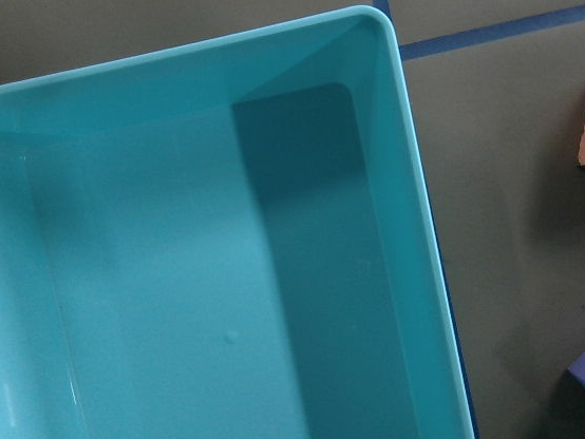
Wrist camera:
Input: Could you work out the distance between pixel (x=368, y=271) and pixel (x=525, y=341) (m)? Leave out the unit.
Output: 0.116
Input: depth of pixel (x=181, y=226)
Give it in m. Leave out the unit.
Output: 0.330
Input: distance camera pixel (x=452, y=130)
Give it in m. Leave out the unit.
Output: 0.322
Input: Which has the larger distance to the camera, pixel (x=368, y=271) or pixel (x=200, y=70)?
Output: pixel (x=368, y=271)
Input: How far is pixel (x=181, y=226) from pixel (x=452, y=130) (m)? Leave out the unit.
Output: 0.191
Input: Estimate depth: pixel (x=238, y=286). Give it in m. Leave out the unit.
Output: 0.331
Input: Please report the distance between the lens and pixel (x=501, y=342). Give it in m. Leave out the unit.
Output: 0.330
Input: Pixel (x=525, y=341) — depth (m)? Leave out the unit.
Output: 0.329
